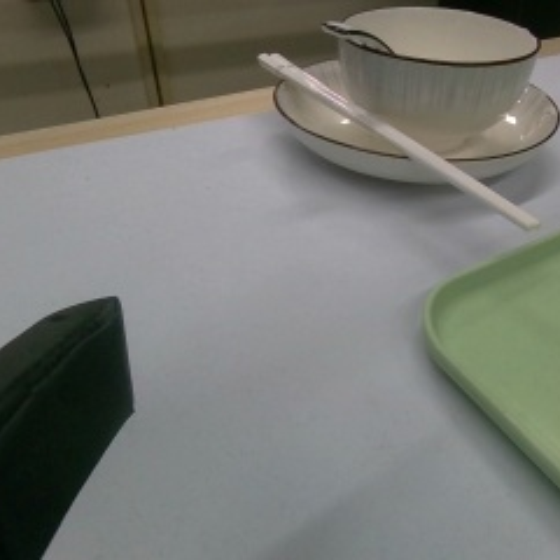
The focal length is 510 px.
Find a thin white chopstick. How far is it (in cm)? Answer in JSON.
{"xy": [402, 141], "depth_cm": 26.6}
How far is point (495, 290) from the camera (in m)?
0.222
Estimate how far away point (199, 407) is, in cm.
17.8
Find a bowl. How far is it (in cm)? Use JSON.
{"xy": [442, 87], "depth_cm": 26.0}
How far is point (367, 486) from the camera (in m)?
0.156
